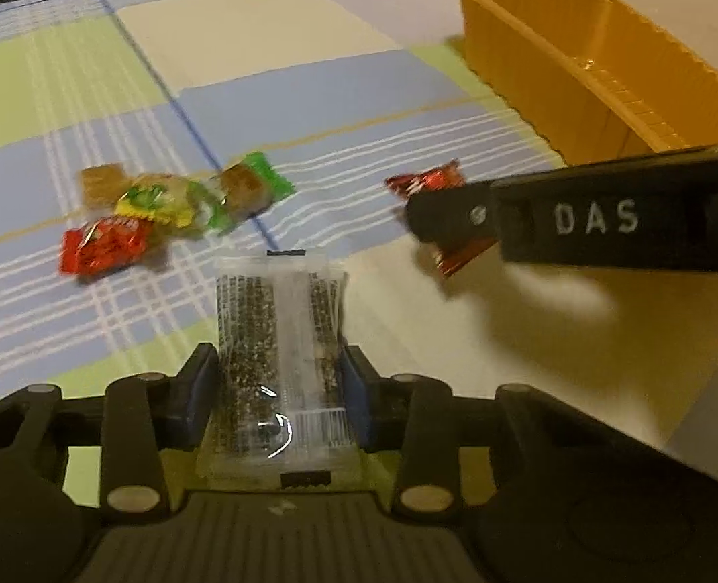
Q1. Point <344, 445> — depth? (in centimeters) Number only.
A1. 14.0

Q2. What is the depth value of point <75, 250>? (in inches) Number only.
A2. 6.8

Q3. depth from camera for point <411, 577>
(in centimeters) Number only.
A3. 5.2

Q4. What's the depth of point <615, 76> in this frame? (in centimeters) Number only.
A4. 37.2

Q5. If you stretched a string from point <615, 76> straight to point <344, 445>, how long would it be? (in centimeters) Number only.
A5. 39.9

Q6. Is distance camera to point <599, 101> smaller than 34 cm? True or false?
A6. True.

